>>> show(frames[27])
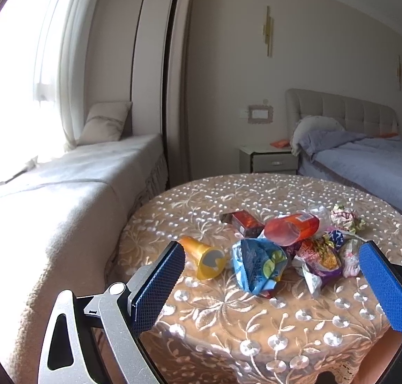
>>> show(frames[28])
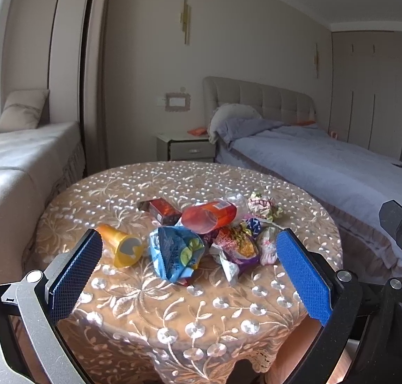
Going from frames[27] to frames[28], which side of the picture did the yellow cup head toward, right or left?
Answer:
left
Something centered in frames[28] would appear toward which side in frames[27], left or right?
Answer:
right
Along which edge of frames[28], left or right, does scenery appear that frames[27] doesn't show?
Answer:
right
